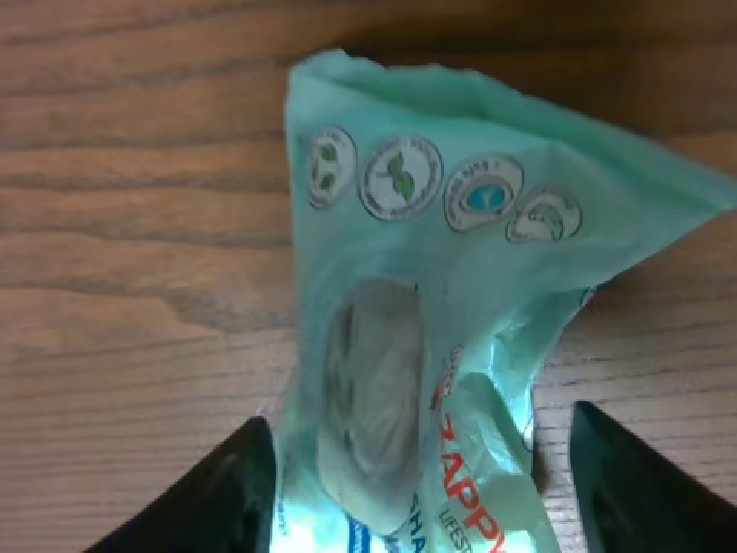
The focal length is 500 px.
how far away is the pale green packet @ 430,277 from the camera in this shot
Depth: 86 mm.
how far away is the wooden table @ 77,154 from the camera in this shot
Depth: 128 mm.
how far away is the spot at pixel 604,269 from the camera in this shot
Depth: 94 mm.
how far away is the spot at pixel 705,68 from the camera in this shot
Depth: 97 mm.
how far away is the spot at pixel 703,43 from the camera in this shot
Depth: 96 mm.
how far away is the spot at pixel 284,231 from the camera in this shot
Depth: 122 mm.
